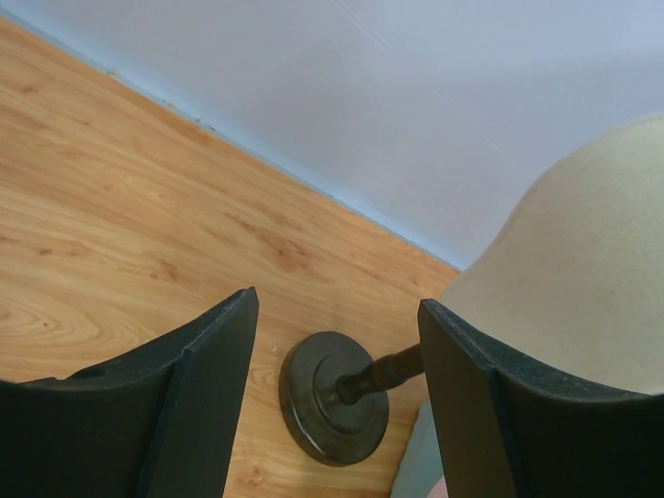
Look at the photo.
Is pixel x=497, y=390 less than 100 mm from the camera?
Options: Yes | No
Yes
What's the as-the-crow-flies distance from pixel x=632, y=190 to pixel x=481, y=341?
Options: 184 mm | 263 mm
184 mm
Between pixel x=475, y=447 and pixel x=269, y=110, how far is it?
Options: 580 mm | 1157 mm
580 mm
which one closer to camera, pixel x=632, y=190 or pixel x=475, y=447?
Options: pixel x=475, y=447 | pixel x=632, y=190
pixel x=475, y=447
Based on this photo, what's the distance between pixel x=374, y=57 and pixel x=583, y=279?
Options: 664 mm | 1723 mm | 1069 mm | 412 mm
412 mm
